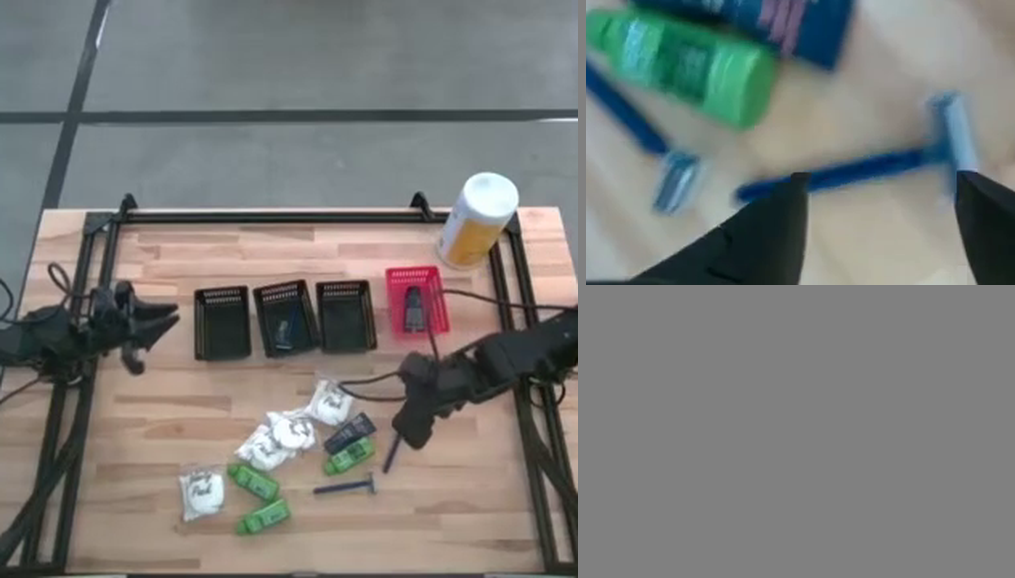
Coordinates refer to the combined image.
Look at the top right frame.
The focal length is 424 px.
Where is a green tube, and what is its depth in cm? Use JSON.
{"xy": [685, 61], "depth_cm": 17.8}
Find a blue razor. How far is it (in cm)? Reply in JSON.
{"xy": [860, 162], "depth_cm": 18.5}
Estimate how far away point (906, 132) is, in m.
0.177
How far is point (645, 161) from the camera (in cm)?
22.9
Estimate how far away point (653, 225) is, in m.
0.234
